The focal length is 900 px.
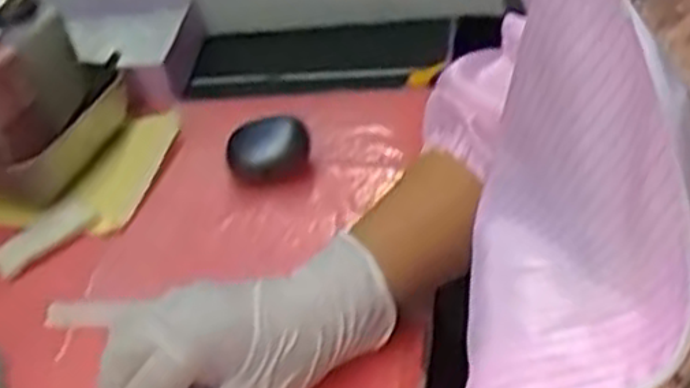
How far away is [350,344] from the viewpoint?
449 millimetres

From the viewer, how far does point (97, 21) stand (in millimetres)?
671

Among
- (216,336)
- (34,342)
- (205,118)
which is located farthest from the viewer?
(205,118)

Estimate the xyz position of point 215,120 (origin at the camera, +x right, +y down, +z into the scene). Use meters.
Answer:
(-0.092, -0.052, 0.638)

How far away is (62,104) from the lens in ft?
2.045

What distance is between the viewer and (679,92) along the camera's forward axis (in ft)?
0.665

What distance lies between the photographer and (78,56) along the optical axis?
2.119 feet

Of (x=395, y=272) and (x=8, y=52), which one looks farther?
(x=8, y=52)

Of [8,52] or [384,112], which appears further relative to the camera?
[384,112]

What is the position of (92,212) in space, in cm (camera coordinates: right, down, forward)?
(-16.5, 1.2, 58.6)

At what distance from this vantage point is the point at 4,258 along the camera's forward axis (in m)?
0.558

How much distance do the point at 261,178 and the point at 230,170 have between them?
0.028m

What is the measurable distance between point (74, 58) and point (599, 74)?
0.451 meters

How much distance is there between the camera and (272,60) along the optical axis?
0.895 m

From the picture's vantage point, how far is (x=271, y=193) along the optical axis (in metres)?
0.592

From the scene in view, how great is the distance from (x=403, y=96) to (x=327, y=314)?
0.273 m

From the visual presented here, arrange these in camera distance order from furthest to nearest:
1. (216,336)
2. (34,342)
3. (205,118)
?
(205,118) > (34,342) > (216,336)

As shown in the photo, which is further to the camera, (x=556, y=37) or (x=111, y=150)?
(x=111, y=150)

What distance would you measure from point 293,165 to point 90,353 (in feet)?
0.589

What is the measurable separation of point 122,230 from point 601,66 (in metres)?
0.378

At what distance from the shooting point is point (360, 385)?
456 millimetres

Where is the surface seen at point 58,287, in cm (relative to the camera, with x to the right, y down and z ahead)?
(-17.4, 5.7, 54.2)

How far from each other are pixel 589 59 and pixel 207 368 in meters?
0.236
